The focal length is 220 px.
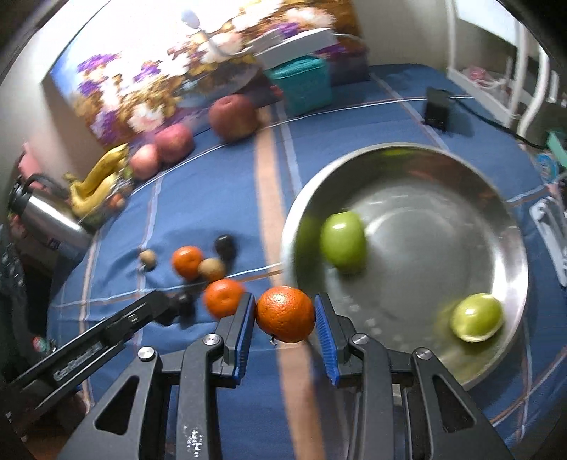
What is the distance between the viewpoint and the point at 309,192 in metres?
0.193

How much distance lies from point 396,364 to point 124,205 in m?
0.486

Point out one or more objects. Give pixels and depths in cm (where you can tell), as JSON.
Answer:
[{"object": "large green fruit", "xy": [343, 242], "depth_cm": 16.1}, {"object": "steel bowl", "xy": [510, 226]}, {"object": "small green fruit", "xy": [477, 317]}, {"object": "steel kettle", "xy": [43, 216]}, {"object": "black adapter", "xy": [437, 109], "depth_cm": 19.1}]

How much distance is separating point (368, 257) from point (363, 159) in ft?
0.318

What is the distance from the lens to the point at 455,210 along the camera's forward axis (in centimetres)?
17.0

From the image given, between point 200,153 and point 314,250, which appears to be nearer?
point 314,250

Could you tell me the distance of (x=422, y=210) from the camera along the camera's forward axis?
0.604 ft

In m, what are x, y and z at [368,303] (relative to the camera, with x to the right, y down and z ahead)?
(0.072, 0.051, 0.169)

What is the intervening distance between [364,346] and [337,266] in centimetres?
9.7

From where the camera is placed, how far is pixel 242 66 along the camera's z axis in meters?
0.279

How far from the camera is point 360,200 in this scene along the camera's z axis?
0.207 metres

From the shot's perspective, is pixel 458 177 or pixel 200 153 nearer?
pixel 458 177

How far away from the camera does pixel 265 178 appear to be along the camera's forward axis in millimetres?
253

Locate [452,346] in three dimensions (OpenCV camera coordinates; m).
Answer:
(0.145, 0.088, 0.126)

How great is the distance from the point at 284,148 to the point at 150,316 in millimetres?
247

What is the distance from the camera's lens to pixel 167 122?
34.2cm

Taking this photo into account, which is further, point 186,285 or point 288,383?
point 186,285

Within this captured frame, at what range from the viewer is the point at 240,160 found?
0.936ft
